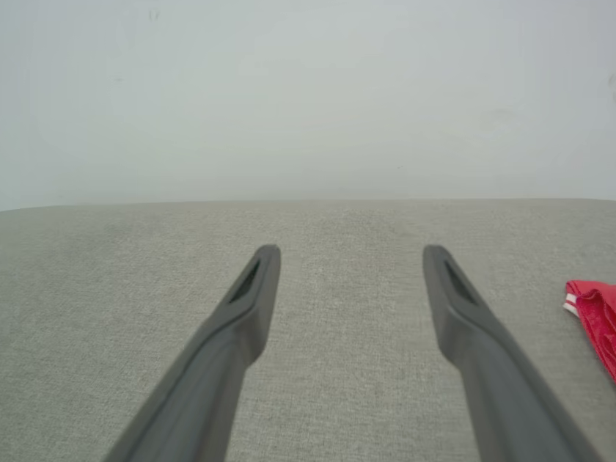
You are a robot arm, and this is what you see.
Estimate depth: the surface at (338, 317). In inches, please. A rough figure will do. 11
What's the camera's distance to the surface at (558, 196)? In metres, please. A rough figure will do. 0.58
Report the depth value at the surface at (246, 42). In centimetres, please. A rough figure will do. 58
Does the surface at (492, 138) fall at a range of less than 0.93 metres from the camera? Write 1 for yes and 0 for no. 1
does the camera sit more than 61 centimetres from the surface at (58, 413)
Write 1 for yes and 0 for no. 0
